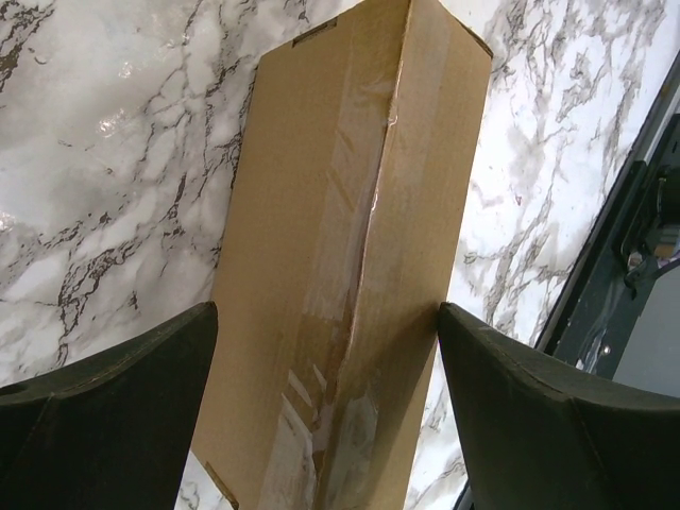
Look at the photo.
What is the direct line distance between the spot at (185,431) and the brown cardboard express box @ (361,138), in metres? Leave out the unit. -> 0.101
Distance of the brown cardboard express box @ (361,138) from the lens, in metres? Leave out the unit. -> 0.125
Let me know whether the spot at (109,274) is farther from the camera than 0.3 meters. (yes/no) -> No
